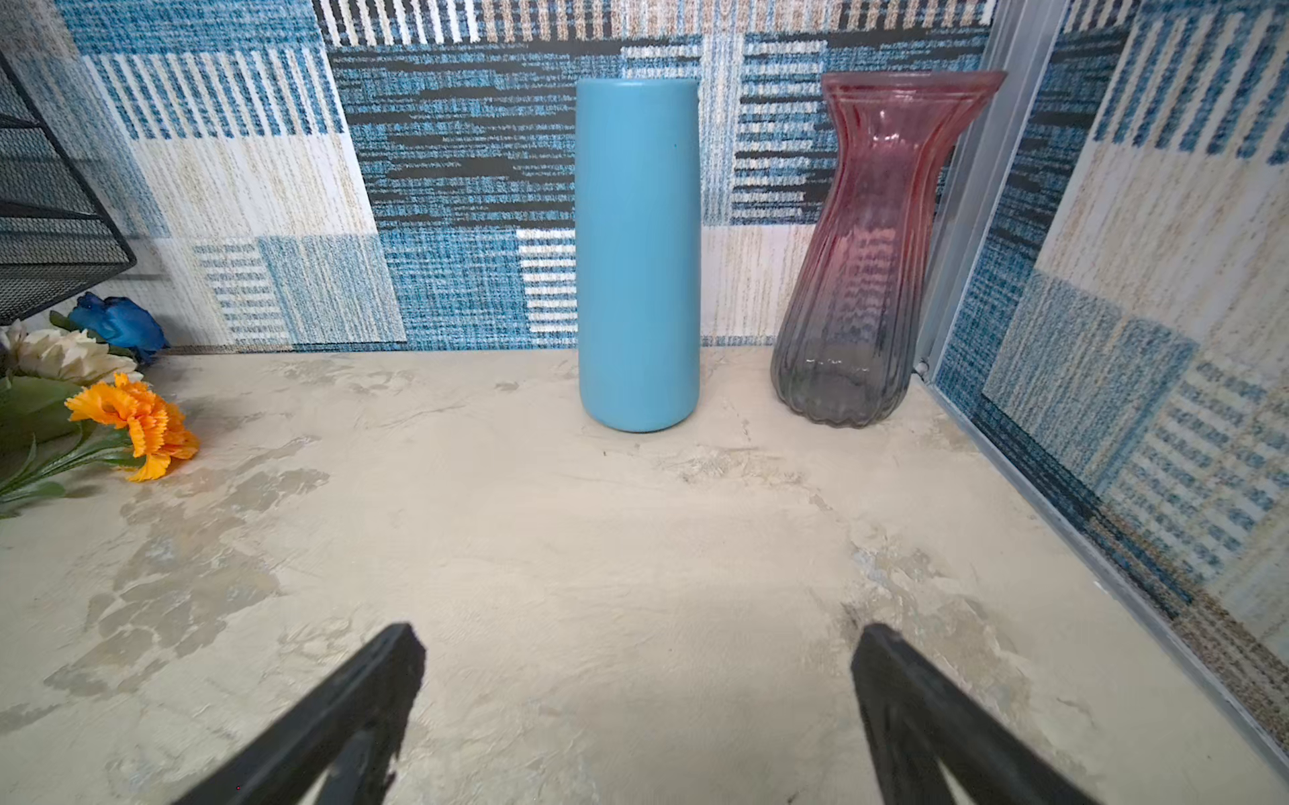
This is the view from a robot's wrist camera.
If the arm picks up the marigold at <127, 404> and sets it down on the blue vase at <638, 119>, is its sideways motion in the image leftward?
no
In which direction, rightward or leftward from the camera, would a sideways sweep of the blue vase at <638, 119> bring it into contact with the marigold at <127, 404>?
leftward
